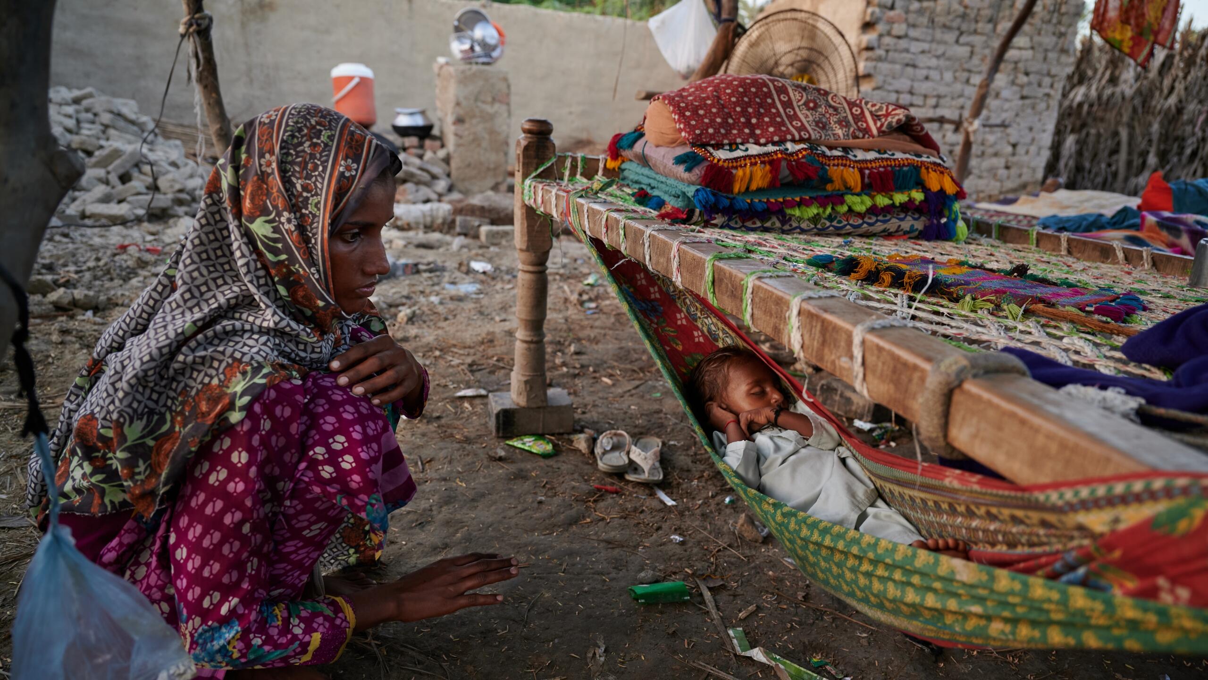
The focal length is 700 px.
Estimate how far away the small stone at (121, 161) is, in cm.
658.6
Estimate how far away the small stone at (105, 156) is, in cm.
650.8
